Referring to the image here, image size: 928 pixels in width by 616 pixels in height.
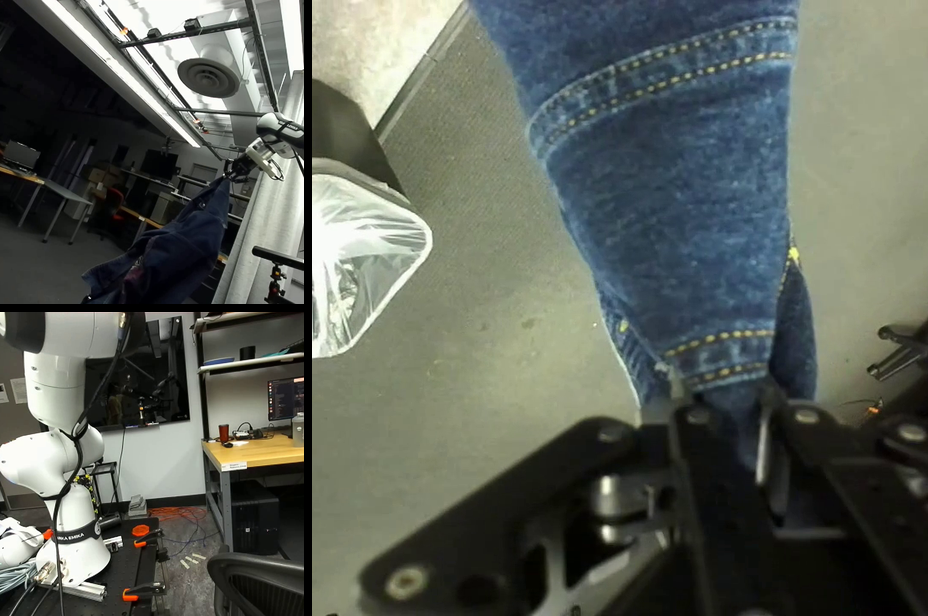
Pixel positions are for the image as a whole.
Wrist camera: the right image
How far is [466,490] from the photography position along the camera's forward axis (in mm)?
2740

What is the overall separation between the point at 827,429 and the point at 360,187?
108.7 cm

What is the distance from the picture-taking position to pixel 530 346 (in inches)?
89.09

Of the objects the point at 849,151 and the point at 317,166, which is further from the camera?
the point at 849,151

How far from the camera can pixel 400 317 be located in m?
1.934

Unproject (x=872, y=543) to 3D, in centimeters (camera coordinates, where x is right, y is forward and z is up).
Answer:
(3.4, 8.6, -3.2)

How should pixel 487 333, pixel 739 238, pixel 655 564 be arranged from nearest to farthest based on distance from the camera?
pixel 655 564
pixel 739 238
pixel 487 333

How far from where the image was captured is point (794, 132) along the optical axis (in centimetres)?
207.0

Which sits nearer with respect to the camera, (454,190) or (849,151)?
(454,190)

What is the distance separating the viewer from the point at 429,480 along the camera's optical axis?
2589mm

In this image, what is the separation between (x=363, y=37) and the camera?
136.9cm

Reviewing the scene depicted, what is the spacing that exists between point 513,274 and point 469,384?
0.526 meters

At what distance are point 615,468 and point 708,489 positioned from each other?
2.2cm

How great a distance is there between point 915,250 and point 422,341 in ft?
6.997

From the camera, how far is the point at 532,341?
2250 millimetres

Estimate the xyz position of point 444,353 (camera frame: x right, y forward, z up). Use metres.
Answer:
(-0.601, 2.119, -0.154)

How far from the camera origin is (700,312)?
14.1cm
